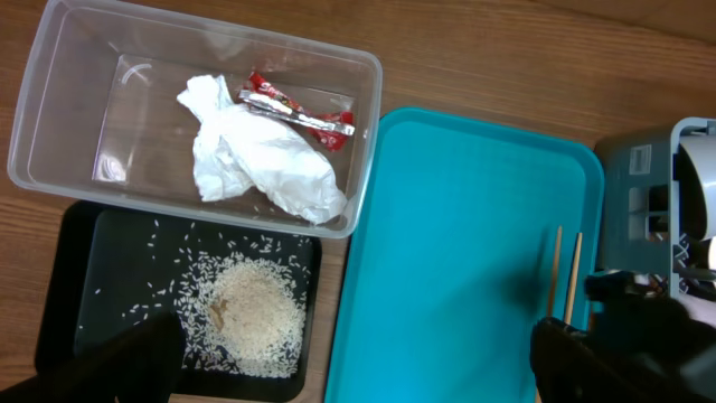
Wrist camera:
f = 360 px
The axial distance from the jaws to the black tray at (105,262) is 26.3 centimeters.
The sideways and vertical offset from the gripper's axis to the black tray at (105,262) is 28.7 centimeters to the left and 16.7 centimeters down.
